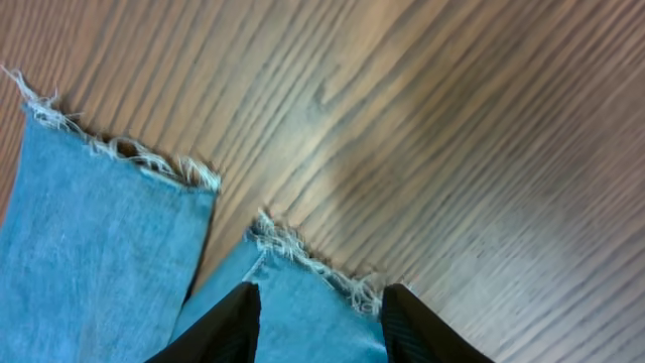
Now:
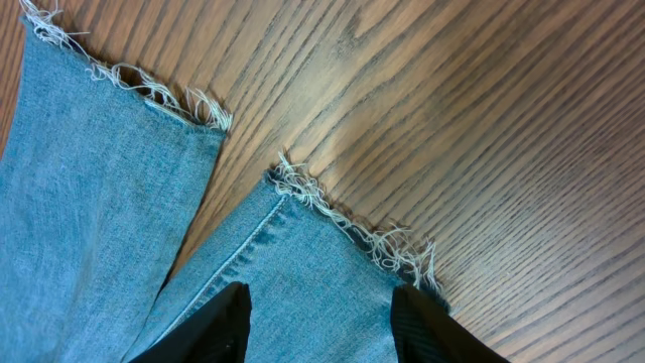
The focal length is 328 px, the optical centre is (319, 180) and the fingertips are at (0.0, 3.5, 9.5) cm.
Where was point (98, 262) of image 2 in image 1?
[102, 327]
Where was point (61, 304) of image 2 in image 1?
out of view
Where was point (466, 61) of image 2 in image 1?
[420, 120]
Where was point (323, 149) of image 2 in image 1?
[300, 203]
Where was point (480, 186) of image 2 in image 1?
[446, 229]
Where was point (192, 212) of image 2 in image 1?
[189, 273]
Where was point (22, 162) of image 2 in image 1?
[21, 236]
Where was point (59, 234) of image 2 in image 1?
[56, 304]
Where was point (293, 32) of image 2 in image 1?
[266, 101]
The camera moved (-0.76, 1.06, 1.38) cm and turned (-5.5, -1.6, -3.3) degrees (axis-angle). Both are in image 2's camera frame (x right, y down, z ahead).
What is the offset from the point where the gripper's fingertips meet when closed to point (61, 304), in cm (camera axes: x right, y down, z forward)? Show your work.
Match in image 1: out of view, so can't triangulate
Depth ~ 24.6 cm
Right of the camera ~ -19.6 cm
Down from the camera ~ 9.4 cm
From the fingertips = (right, down, depth) - fingertips = (-19.6, 9.4, 24.6) - (0.0, 3.5, 9.5) = (-19.6, 5.9, 15.1) cm
Is that point where the fingertips would close? no
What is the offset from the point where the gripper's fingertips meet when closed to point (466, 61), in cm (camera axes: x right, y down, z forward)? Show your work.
Match in image 1: (420, 120)
Lens distortion: small
Without the rotation = (420, 120) rotated by (5.5, 1.6, 3.3) degrees = (437, 93)
Shift in y = 93 - 61 = 32 px
Pixels from centre = 93 - 180 = -87 px
Depth = (focal length * move down - pixels from centre * move ahead) / shift = (328 * 1.06 - (-87) * 1.38) / 32 = (347.68 - (-120.06)) / 32 = 467.74 / 32 = 14.6 cm
Right of the camera = (x - centre x) * depth / focal length = (466 - 319) * 14.6 / 328 = 6.5 cm
Down from the camera = (y - centre y) * depth / focal length = (61 - 180) * 14.6 / 328 = -5.3 cm
From the fingertips = (right, down, depth) - fingertips = (6.5, -5.3, 14.6) - (0.0, 3.5, 9.5) = (6.5, -8.8, 5.1) cm
Is that point where the fingertips would close? no
